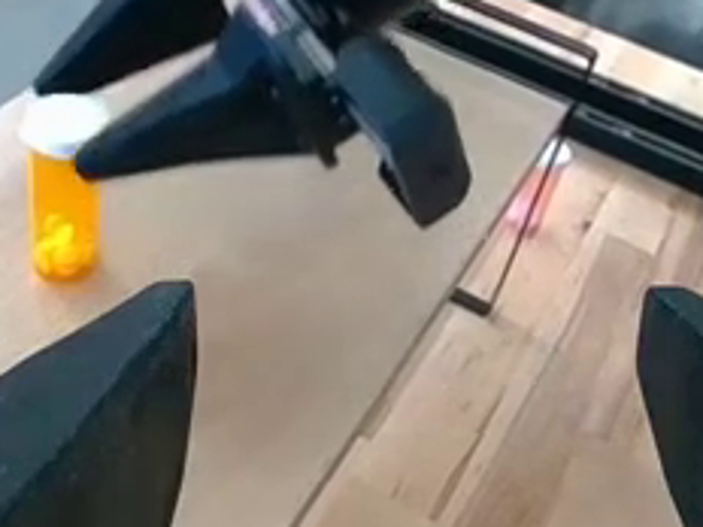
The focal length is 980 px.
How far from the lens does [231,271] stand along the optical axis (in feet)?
1.176

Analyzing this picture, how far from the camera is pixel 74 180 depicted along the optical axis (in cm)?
31.7

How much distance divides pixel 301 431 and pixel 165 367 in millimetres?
228

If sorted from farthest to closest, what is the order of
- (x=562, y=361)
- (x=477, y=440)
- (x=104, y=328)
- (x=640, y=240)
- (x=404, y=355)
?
(x=640, y=240), (x=562, y=361), (x=477, y=440), (x=404, y=355), (x=104, y=328)

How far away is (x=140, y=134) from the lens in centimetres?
30.0

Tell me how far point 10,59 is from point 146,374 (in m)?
2.155

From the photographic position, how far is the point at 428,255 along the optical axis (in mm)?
384

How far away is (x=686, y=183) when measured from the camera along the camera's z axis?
2.336 ft

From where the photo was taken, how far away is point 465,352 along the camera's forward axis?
55.9 centimetres

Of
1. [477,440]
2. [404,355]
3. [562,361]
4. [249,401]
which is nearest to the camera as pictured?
[249,401]

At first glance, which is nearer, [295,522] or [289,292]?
[295,522]

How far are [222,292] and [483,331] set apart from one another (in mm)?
256

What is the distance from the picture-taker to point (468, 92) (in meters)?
0.478

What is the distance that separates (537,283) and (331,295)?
0.279 meters

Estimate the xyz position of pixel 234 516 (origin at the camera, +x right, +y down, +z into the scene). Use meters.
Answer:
(-0.034, 0.072, 0.289)

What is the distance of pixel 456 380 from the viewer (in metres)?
0.543

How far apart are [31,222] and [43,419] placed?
27.6 centimetres

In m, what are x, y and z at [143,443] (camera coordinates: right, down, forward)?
(-0.018, 0.015, 0.086)

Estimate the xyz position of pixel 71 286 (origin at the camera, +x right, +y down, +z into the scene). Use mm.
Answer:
(-96, 7, 338)

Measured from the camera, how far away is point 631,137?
2.373 feet

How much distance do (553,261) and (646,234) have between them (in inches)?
3.31

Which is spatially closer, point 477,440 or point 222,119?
point 222,119

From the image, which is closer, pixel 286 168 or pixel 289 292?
pixel 289 292
